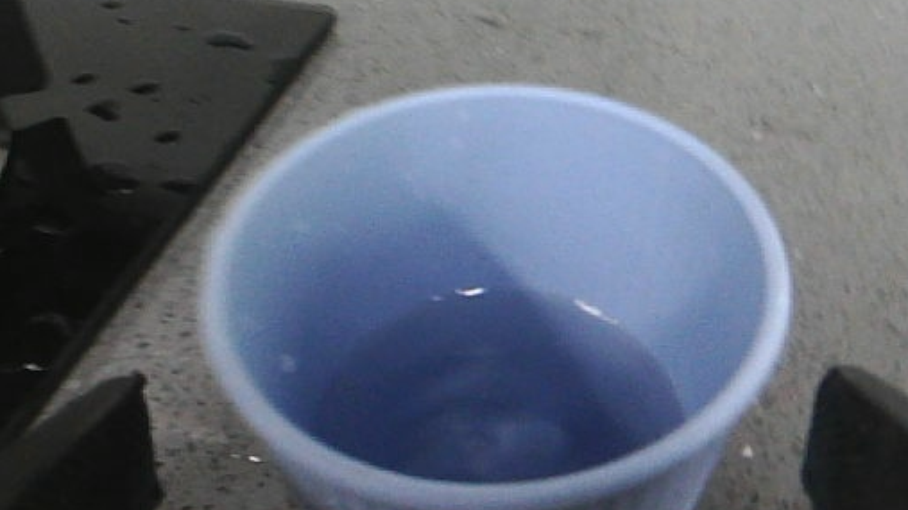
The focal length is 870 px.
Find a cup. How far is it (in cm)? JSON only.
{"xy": [477, 188], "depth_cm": 17.1}
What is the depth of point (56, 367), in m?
0.242
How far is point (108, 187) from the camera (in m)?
0.298
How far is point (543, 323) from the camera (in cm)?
18.2
